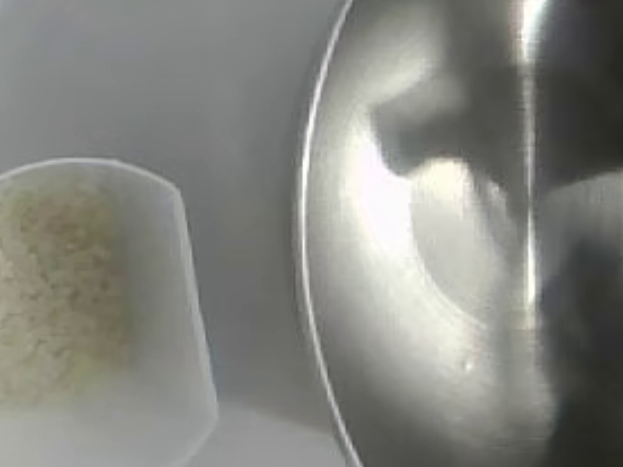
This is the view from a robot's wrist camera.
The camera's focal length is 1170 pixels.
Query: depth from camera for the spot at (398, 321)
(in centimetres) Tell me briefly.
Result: I'd estimate 35.2 cm.
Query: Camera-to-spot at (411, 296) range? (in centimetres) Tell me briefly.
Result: Maybe 35.3 cm.
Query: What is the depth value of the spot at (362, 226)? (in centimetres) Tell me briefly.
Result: Looks like 34.6 cm.
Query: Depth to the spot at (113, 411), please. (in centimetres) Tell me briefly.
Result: Roughly 31.8 cm from the viewpoint.
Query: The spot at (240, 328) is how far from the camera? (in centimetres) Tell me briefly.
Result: Somewhere near 33.6 cm.
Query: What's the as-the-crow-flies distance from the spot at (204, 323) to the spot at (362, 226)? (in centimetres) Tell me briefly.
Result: I get 5.5 cm.
